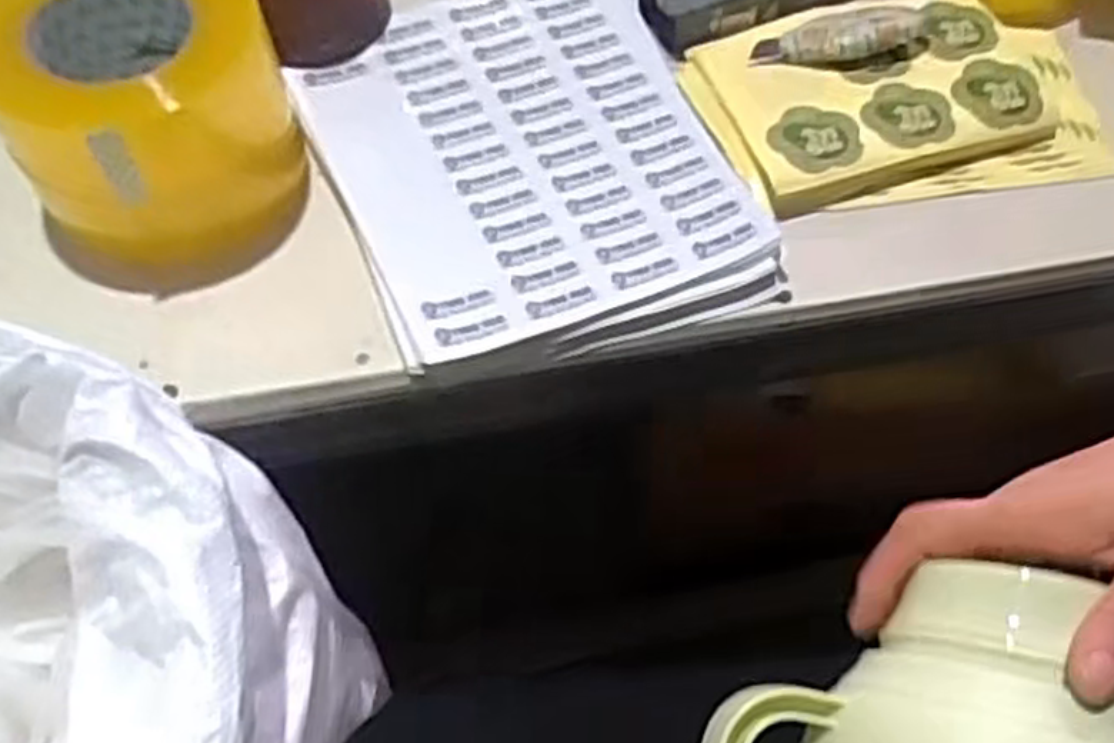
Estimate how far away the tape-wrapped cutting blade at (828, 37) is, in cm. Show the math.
Opposite edges: (750, 58), (929, 25)
Actual size ≈ 10.9 cm
Size in the image = √((929 − 750)² + (58 − 25)²) = 182 px
Focal length ≈ 1070 px
Depth = focal length × actual size ÷ size in the image = 1070 × 10.9 ÷ 182 = 64.1 cm
